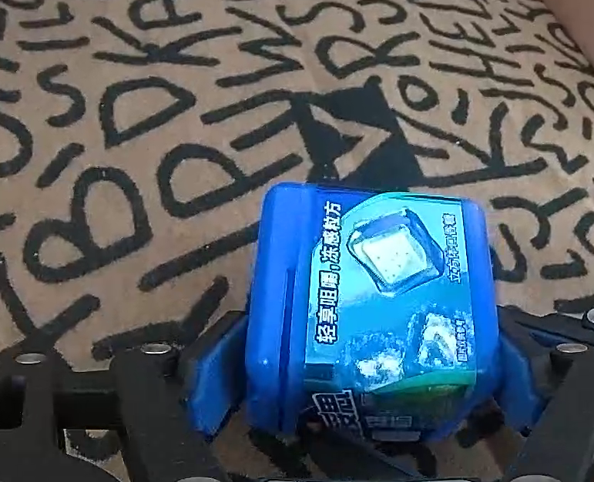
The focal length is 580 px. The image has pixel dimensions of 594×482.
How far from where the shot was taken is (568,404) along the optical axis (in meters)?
0.079

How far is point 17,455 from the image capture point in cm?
6.9

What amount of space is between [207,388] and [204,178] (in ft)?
0.351

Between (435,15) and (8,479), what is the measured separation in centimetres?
30.1

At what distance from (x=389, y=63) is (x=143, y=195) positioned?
0.134 m

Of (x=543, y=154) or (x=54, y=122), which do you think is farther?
(x=543, y=154)

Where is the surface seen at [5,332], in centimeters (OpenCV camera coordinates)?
(-8.6, 2.8, 15.2)

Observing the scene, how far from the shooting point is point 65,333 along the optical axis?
158mm

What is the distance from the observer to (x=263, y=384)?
0.388 feet

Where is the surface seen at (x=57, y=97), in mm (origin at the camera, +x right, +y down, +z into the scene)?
(-94, -53, 204)

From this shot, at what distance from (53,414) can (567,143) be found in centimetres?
25.5

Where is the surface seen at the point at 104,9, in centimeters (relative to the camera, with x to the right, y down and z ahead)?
(-9.0, -10.1, 23.5)

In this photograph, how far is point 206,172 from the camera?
0.663ft

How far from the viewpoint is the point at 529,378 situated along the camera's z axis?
100mm

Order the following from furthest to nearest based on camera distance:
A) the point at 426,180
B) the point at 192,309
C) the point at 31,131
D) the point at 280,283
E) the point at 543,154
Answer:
the point at 543,154 → the point at 426,180 → the point at 31,131 → the point at 192,309 → the point at 280,283

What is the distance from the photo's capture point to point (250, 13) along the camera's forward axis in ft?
0.845

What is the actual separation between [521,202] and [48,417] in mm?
202

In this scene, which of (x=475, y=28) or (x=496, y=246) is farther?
(x=475, y=28)

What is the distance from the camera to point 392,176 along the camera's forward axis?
0.218 m

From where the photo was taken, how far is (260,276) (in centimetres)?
12.6

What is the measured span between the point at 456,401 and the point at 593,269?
0.419ft

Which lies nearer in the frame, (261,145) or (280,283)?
(280,283)

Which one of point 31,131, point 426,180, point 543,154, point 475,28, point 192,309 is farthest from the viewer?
point 475,28
